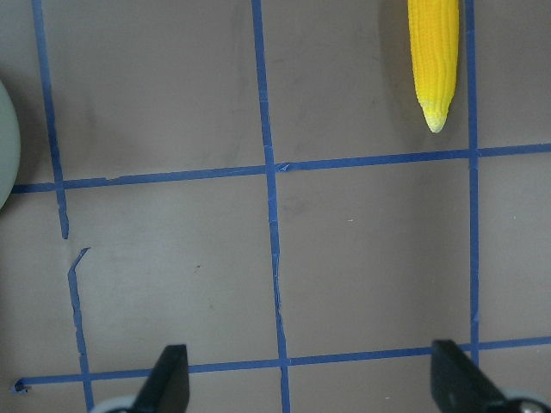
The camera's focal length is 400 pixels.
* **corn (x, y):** 433,60
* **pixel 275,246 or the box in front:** not found
